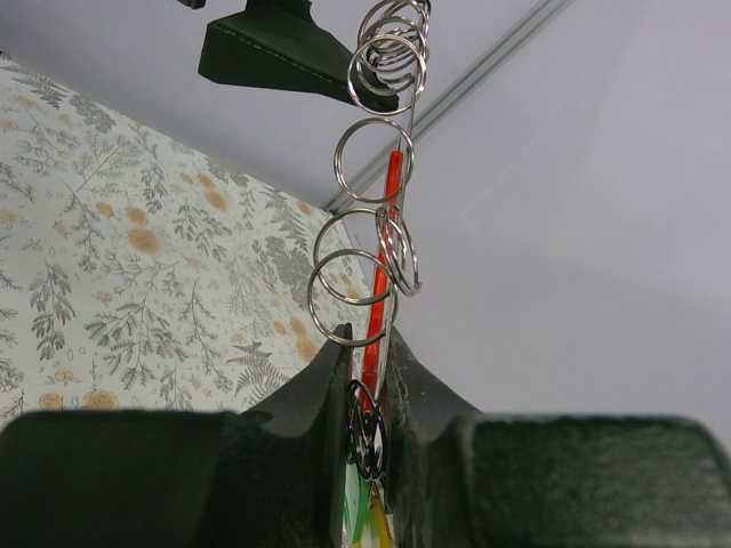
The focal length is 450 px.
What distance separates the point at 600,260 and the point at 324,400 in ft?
2.27

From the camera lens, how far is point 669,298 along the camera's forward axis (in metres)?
0.61

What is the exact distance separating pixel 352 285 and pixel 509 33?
568 mm

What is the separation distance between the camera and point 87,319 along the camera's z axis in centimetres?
42.8

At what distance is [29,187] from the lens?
1.526ft

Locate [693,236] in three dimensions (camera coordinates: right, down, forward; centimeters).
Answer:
(44.5, -5.8, 60.7)

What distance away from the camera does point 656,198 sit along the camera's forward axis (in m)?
0.65

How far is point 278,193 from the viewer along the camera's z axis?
86.7 centimetres

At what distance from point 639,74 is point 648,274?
326 millimetres

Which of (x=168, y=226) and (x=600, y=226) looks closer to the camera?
(x=168, y=226)

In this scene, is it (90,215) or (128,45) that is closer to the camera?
(90,215)

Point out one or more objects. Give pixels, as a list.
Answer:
- red rod (394, 183)

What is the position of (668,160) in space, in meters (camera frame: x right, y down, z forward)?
(0.438, -0.174, 0.647)

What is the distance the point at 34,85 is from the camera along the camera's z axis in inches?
22.02

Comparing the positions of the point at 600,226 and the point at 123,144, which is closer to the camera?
the point at 123,144

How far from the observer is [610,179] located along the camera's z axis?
69.1 centimetres

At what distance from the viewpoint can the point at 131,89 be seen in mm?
699

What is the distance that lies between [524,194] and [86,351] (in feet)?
2.23
